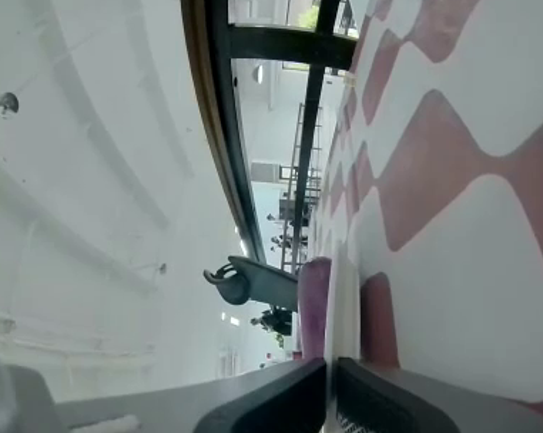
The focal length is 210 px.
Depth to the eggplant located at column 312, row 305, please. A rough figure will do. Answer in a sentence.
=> Its depth is about 0.15 meters.
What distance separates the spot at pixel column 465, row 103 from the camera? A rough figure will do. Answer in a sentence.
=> The spot at pixel column 465, row 103 sits about 0.06 meters away.
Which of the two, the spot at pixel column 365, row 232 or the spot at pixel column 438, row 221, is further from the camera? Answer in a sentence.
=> The spot at pixel column 365, row 232 is the farther one.
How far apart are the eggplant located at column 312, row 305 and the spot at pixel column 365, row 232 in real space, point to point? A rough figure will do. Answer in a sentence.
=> The distance is about 0.08 meters.
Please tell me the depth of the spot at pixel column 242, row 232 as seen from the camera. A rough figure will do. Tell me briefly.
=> Close to 0.93 meters.
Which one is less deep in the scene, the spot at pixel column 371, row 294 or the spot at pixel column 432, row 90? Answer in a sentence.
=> I'd say the spot at pixel column 432, row 90.
